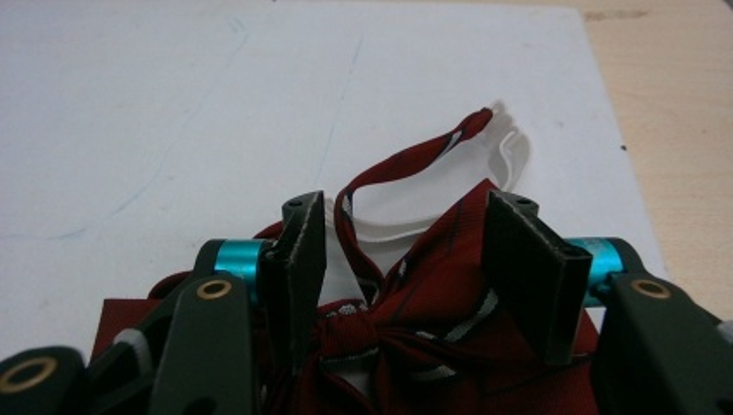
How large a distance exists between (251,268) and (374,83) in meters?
0.152

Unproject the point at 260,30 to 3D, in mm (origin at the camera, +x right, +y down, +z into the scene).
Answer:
(-68, -115, 241)

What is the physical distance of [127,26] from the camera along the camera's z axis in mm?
253

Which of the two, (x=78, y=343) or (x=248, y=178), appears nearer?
(x=78, y=343)

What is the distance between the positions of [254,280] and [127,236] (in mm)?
105

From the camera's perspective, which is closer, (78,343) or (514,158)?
(78,343)

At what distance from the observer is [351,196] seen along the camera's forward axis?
14.2cm

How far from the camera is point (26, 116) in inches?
7.78

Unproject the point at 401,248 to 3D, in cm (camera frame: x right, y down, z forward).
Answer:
(1.2, 1.3, 12.3)

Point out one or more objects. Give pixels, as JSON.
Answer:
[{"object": "white neck band", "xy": [509, 154]}, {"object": "dark red striped bow tie", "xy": [436, 286]}]

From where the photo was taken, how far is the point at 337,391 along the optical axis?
0.083m

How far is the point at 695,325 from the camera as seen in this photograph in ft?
0.187

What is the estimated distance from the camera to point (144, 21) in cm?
25.7

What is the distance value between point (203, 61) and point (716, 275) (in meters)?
0.262

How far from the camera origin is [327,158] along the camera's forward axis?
6.64 inches

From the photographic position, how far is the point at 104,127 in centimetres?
19.0

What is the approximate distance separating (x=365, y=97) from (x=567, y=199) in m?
0.107

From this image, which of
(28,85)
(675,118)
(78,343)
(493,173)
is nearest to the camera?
(78,343)
